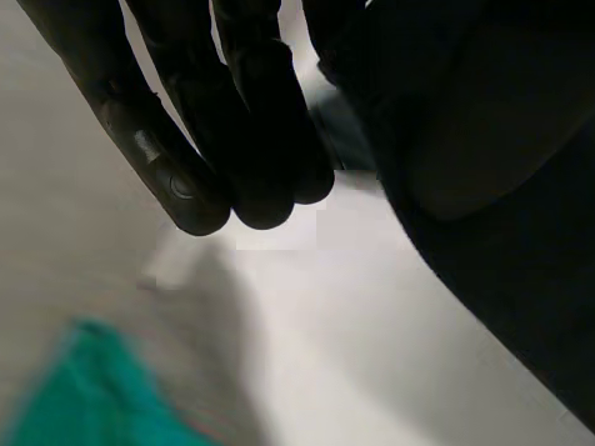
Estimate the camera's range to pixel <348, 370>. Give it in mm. 338
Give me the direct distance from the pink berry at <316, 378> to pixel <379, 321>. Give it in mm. not in view
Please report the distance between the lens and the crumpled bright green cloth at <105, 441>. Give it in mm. 367
